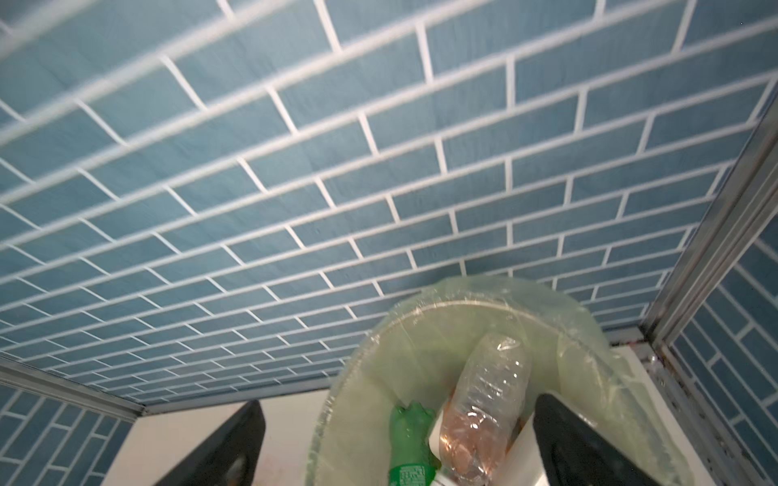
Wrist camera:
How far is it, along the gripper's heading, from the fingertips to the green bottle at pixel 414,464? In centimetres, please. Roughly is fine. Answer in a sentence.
In the pointing direction, the distance still to close between the jaws and the green bottle at pixel 414,464 is 10cm.
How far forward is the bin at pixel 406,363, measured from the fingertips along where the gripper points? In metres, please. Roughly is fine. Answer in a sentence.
In the pointing direction, the distance still to close between the jaws and the bin at pixel 406,363 is 0.18m.
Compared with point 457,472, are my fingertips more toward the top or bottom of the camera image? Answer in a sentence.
The fingertips are closer to the top edge than point 457,472.
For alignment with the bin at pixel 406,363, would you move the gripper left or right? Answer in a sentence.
From the hand's current position, the bin at pixel 406,363 is to the right.
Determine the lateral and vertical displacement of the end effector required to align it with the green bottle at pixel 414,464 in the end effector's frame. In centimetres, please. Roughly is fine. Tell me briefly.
Shift 2cm to the right and 23cm down.
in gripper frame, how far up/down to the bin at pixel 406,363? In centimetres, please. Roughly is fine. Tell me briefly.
Shift 17cm down.
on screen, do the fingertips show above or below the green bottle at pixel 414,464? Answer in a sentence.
The fingertips appear above the green bottle at pixel 414,464 in the picture.
